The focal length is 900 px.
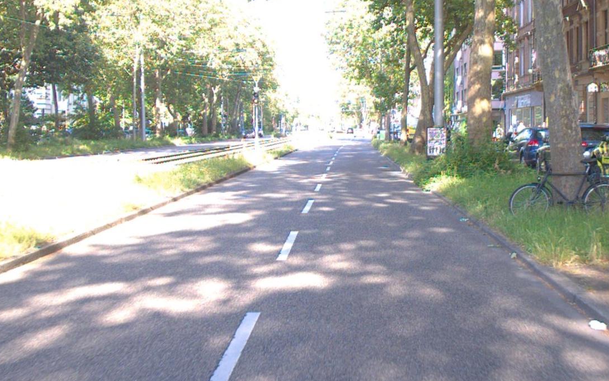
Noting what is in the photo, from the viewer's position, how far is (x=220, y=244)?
12.4 m

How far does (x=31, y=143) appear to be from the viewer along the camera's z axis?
60642mm

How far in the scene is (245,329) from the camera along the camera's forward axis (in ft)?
23.4

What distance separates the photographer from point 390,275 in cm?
971

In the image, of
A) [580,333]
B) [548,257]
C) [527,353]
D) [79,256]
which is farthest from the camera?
[79,256]

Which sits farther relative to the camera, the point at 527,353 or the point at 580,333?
the point at 580,333

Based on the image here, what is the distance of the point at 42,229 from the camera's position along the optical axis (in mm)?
11652

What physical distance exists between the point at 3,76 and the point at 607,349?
65.0 metres

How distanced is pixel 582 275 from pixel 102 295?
4.67 m

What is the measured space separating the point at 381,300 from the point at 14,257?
174 inches

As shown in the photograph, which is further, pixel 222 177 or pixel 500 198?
pixel 222 177

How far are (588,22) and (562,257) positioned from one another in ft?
140

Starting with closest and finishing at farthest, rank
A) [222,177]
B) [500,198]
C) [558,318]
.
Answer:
[558,318] < [500,198] < [222,177]

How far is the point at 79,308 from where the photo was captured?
801 cm

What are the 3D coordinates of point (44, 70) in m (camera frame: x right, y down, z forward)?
(-18.67, -8.27, 66.26)

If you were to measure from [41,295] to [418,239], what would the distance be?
570 centimetres

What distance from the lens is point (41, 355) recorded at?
648 centimetres

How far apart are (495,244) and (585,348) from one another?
580cm

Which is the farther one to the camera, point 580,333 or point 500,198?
point 500,198

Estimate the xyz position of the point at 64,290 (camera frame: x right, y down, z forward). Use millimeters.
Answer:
(-2304, 904, 8955)

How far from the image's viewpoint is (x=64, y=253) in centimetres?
1149

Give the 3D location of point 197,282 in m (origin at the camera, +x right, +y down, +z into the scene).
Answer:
(-1.07, 0.88, 9.29)

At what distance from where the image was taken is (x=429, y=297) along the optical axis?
27.1 feet
